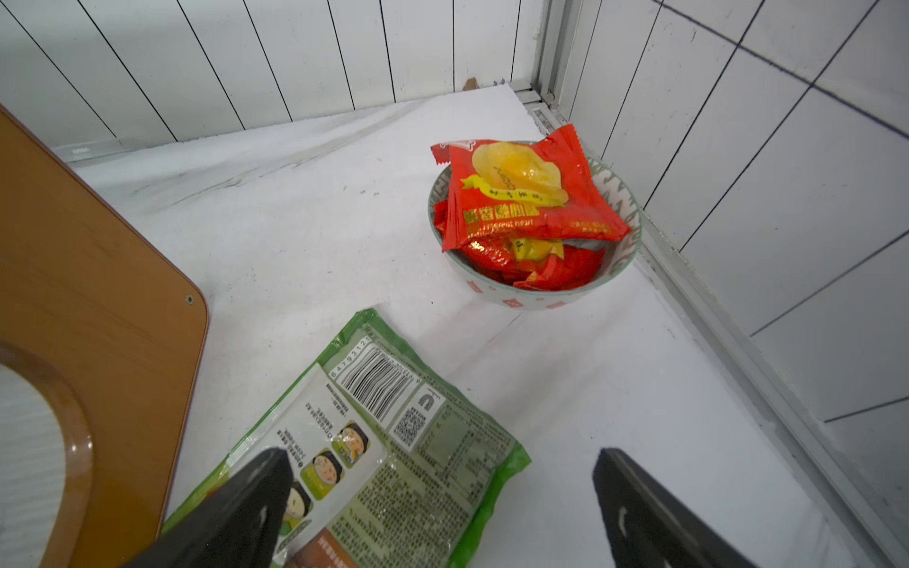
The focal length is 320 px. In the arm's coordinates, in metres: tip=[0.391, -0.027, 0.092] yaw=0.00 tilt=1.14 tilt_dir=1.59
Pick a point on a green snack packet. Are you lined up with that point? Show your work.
Green snack packet: at (405, 462)
Spot straight below the gripper: (451, 497)
Gap right in the image ~ -0.022 m
Gap up in the image ~ 0.014 m
Image right, in the arm's axes = (cos(yaw), sin(yaw)) = (cos(0.00), sin(0.00)) = (1.000, 0.000)
Image up, in the arm's axes = (-sin(yaw), cos(yaw)) = (0.000, 1.000)
Move = gap right * image right + gap up * image up = -0.022 * (1.000, 0.000) + 0.014 * (0.000, 1.000) = (-0.022, 0.014) m
Goal = tip + move = (0.391, -0.027) + (-0.022, 0.014) = (0.369, -0.013) m
Distance to move = sqrt((-0.022)**2 + 0.014**2) = 0.026 m
Lined up (within 0.02 m)? 0.026 >= 0.02, so no
